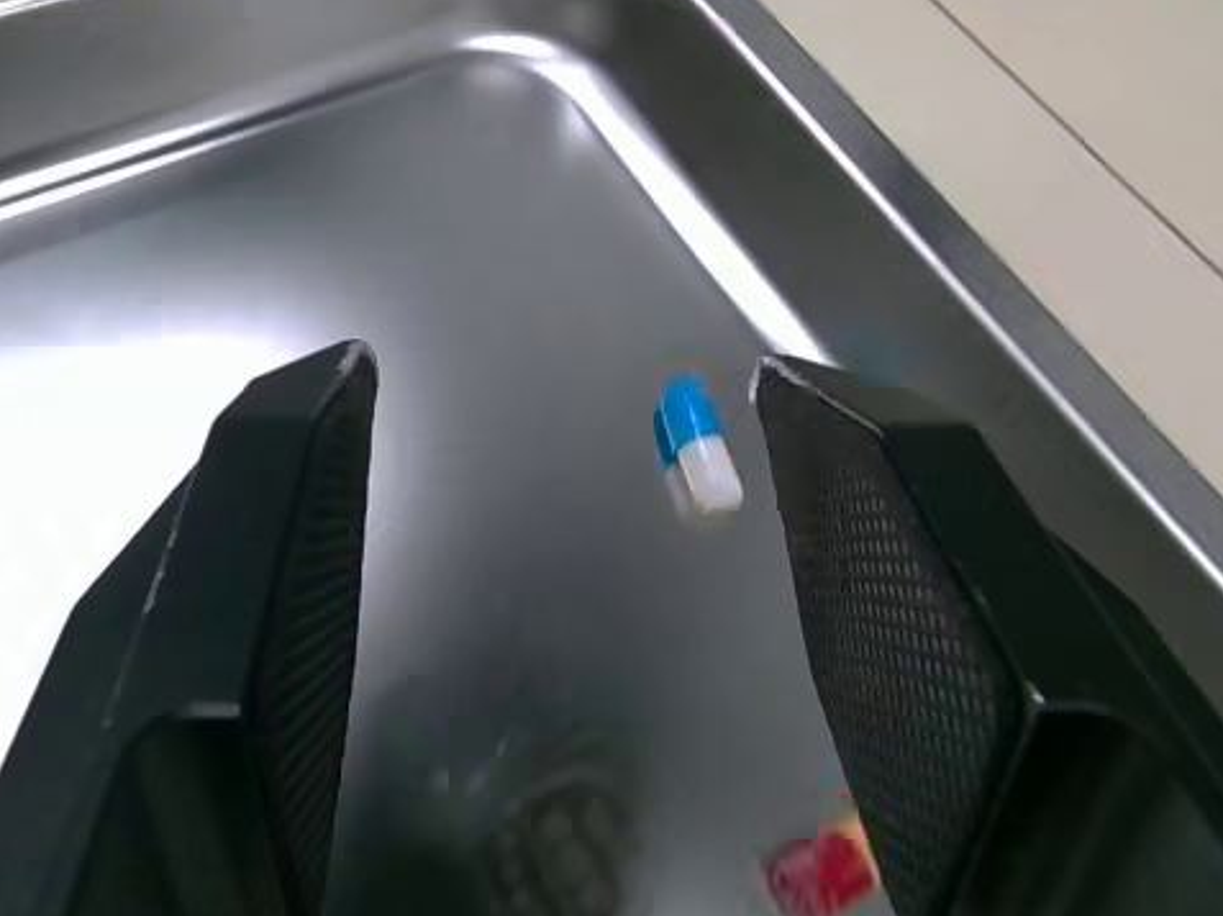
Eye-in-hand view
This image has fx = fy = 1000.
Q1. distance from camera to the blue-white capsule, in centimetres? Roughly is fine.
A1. Roughly 15 centimeters from the viewpoint.

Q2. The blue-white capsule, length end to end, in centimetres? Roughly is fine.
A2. It's about 2 centimeters long.

